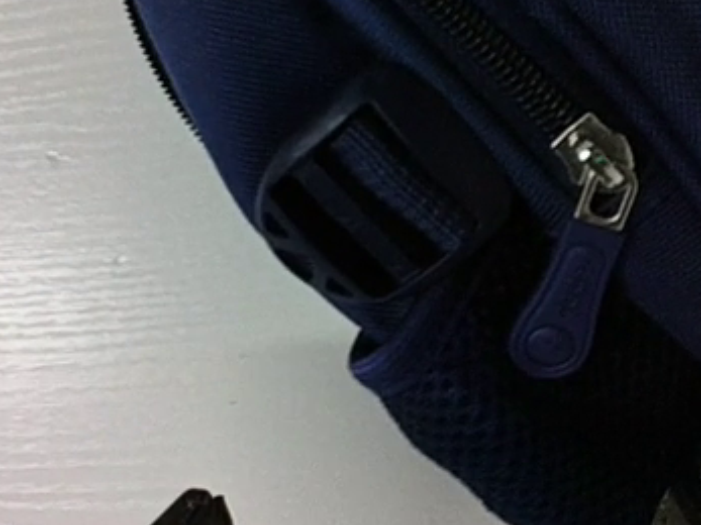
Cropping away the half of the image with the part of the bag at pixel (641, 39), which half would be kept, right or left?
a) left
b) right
a
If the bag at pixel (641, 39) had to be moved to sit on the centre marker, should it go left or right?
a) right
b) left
b
